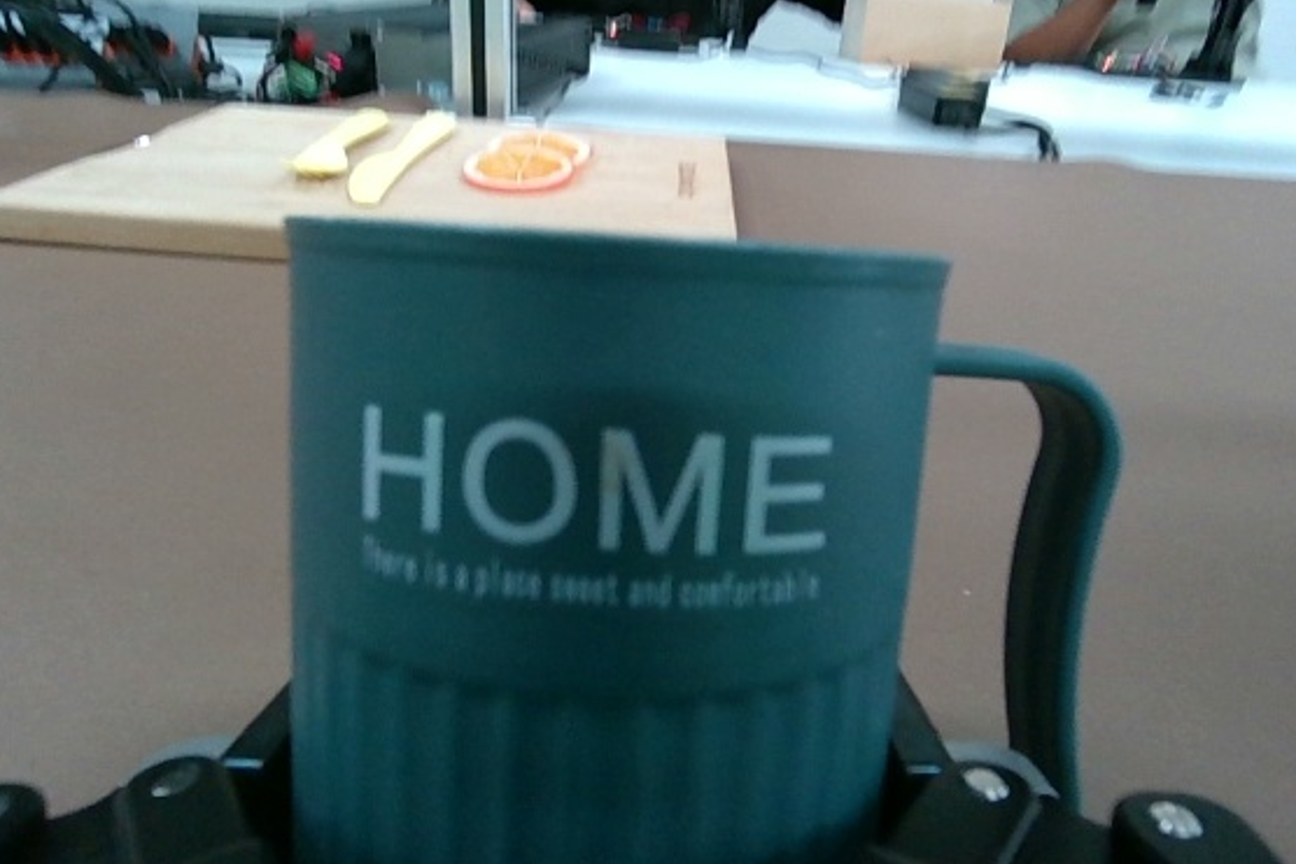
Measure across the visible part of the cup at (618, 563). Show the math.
Actual span ≈ 6.3 cm
Opposite edges: (294, 563), (907, 563)
Span in the image = 907 - 294 = 613 px
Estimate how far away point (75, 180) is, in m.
0.419
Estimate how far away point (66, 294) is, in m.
0.341
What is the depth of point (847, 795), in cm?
9.4
